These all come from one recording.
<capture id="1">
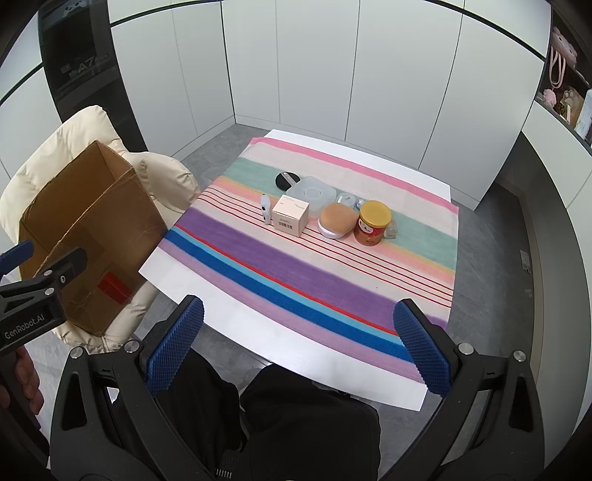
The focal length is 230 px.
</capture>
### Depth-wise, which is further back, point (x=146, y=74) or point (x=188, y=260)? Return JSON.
{"estimate": "point (x=146, y=74)"}

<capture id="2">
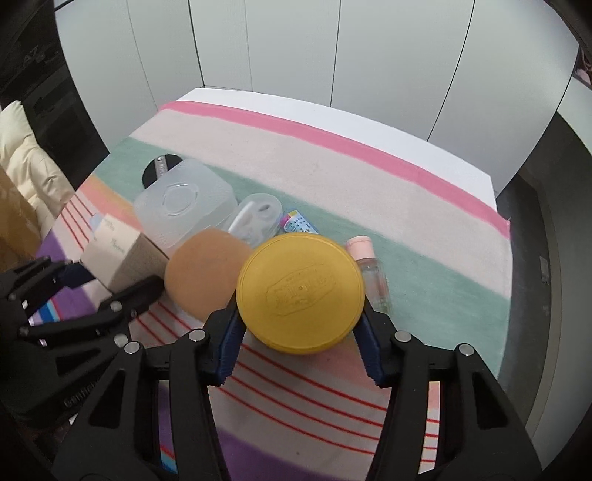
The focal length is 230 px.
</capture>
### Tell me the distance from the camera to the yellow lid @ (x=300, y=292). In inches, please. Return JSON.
{"estimate_in": 3.8}

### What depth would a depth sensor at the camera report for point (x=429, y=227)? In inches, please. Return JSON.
{"estimate_in": 7.5}

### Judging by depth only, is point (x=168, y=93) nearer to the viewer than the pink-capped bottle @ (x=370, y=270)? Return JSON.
{"estimate": false}

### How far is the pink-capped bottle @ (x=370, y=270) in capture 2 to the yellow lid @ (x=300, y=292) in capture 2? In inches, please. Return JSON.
{"estimate_in": 2.8}

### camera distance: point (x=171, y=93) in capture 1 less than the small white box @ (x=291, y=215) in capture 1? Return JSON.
{"estimate": false}

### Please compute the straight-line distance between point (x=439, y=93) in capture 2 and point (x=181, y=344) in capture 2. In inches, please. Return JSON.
{"estimate_in": 38.6}

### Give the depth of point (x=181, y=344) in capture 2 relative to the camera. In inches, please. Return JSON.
{"estimate_in": 2.6}

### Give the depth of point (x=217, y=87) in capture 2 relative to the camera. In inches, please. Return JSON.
{"estimate_in": 45.9}

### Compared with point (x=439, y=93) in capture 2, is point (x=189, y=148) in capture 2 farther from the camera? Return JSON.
{"estimate": false}

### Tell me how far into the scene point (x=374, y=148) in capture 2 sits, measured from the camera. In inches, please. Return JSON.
{"estimate_in": 9.7}

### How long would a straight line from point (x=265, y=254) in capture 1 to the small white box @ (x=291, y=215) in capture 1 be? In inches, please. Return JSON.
{"estimate_in": 3.2}

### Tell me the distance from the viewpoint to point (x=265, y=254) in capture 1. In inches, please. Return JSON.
{"estimate_in": 15.4}

